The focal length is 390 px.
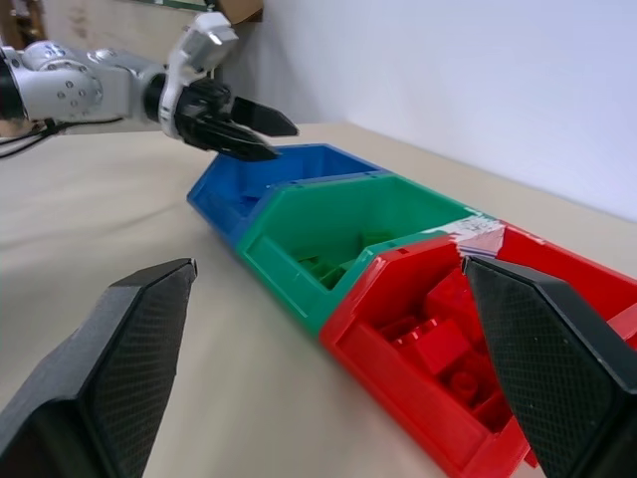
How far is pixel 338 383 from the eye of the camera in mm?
241

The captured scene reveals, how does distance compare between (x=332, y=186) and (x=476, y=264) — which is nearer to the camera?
(x=476, y=264)

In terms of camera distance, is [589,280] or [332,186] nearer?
[589,280]

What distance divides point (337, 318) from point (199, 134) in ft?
0.695

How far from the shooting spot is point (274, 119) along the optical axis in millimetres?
402

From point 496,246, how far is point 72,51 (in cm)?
38.5

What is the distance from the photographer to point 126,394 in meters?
0.064

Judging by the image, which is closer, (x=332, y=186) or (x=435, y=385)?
(x=435, y=385)

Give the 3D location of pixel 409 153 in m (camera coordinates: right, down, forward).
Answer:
(0.193, -0.165, 0.788)

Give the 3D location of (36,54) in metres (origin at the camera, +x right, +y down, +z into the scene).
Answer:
(-0.223, -0.146, 0.313)

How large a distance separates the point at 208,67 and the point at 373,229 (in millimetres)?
214

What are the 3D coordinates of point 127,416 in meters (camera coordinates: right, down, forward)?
(-0.031, 0.030, 0.065)

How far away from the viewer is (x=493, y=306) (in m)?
0.088

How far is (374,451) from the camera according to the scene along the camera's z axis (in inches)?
8.01

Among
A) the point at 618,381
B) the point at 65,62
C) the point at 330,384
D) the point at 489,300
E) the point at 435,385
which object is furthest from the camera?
the point at 65,62

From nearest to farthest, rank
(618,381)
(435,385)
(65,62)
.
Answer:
(618,381) < (435,385) < (65,62)

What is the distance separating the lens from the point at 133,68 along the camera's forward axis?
0.356 meters

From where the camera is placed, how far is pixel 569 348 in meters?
0.064

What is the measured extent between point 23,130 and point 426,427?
0.379 m

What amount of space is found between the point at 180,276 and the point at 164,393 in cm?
2.5

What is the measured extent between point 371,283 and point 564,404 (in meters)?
0.170

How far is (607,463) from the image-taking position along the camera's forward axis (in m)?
0.059

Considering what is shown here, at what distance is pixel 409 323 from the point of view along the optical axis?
24.4 centimetres
